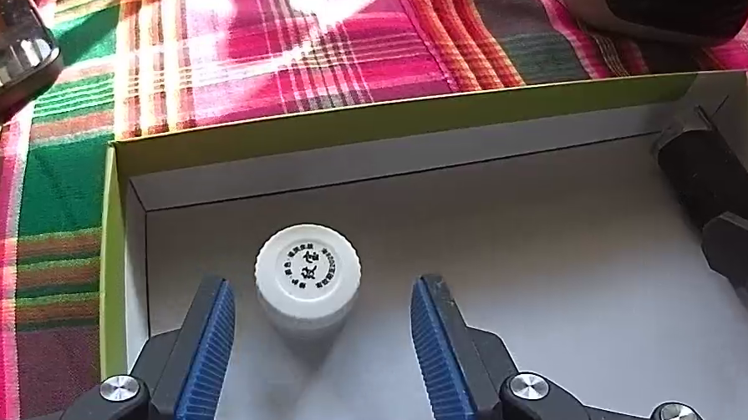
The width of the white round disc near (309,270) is 0.026 metres.
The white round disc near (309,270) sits 0.126 metres from the camera.
